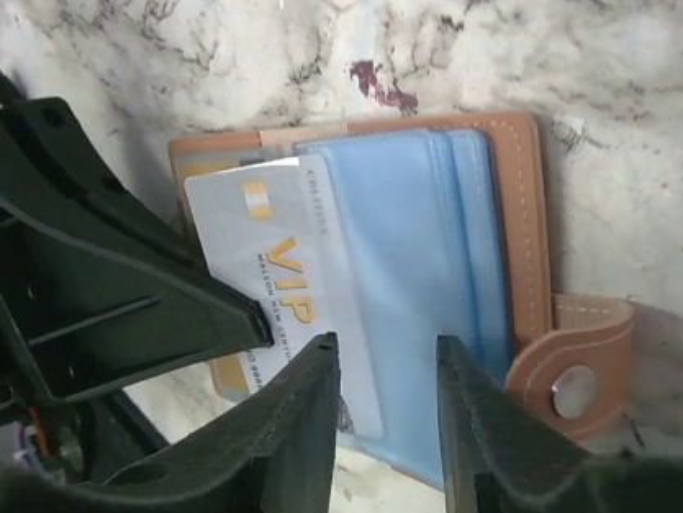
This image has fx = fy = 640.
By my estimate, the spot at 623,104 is 5 in from the camera.
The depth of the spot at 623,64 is 5 in.
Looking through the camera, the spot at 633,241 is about 5 in away.
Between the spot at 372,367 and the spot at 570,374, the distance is 3 in.
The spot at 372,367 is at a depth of 7 in.
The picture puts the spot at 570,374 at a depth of 5 in.
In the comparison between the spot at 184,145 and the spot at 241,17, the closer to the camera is the spot at 241,17.
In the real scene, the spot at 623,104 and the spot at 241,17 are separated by 5 in, point to point.
